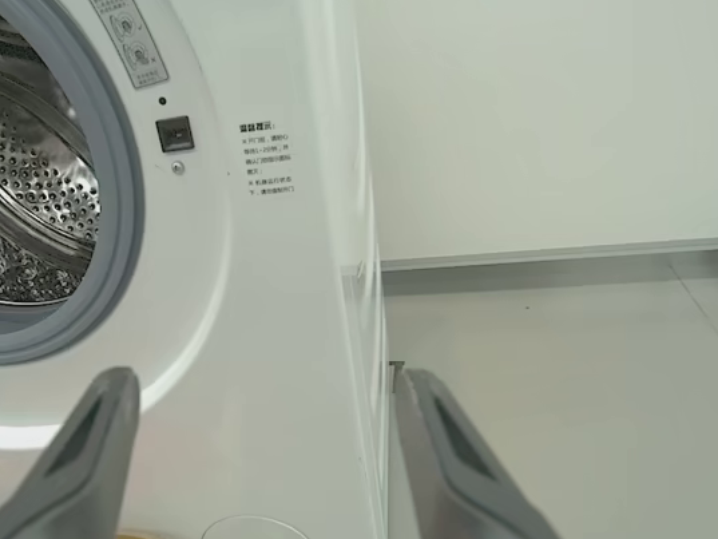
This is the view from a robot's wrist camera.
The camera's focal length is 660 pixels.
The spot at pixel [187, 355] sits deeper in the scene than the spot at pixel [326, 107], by 62 millimetres.
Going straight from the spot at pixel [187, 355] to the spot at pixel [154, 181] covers 125 millimetres.
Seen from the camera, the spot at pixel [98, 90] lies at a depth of 384 millimetres.
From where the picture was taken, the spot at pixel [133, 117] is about 394 millimetres away.
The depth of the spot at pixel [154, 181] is 412 millimetres.
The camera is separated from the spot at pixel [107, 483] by 78 millimetres.
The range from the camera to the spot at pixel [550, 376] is 903 millimetres.
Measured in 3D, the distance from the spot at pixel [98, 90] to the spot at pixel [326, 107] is 137 millimetres.
